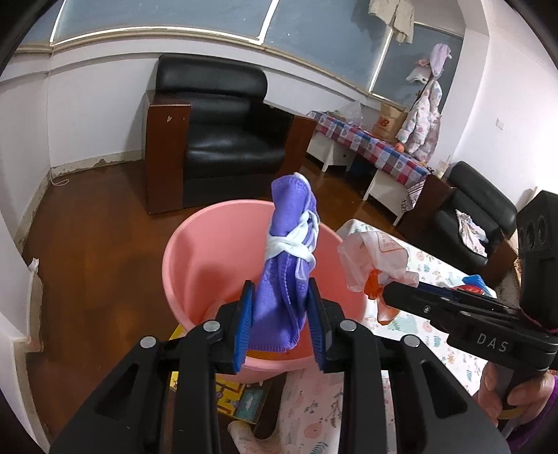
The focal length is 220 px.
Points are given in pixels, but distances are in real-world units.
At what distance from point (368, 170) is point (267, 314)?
2.298m

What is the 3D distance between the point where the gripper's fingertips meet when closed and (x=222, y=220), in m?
0.175

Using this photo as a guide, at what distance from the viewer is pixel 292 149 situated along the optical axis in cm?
114.9

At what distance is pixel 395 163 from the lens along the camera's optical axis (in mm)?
1415

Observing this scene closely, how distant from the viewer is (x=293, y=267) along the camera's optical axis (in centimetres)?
10.8

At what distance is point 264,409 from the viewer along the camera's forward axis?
11.52 inches

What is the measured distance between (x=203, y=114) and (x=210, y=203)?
563mm

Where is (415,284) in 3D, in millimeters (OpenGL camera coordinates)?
(104, -42, -137)

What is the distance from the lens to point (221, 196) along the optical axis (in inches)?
43.21

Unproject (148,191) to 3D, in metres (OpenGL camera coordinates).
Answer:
(-0.595, 0.177, -0.833)

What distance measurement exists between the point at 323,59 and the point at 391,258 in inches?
84.41

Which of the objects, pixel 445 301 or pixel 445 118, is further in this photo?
pixel 445 118

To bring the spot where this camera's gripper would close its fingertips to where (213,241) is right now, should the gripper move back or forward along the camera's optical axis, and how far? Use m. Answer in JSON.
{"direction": "forward", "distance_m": 0.152}

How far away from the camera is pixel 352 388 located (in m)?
0.048

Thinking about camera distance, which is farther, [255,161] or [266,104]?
[266,104]

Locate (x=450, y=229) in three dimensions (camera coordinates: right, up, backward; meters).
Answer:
(1.147, 0.002, -1.117)

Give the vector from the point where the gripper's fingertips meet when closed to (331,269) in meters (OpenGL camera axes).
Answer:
(0.070, -0.018, -0.153)

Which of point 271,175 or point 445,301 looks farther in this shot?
point 271,175

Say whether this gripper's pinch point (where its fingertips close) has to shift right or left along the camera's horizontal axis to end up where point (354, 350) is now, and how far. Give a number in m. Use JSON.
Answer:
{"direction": "right", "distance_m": 0.026}

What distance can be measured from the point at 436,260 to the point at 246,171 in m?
0.921

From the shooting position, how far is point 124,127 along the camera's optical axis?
1078 mm

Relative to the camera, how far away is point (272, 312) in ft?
0.348

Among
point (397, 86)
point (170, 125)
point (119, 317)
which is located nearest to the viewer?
point (119, 317)

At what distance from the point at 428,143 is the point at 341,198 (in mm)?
1042

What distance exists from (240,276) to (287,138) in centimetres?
92.7

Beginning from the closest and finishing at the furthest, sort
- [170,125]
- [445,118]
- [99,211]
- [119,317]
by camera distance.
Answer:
[119,317]
[170,125]
[99,211]
[445,118]

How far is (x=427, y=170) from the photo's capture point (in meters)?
1.268
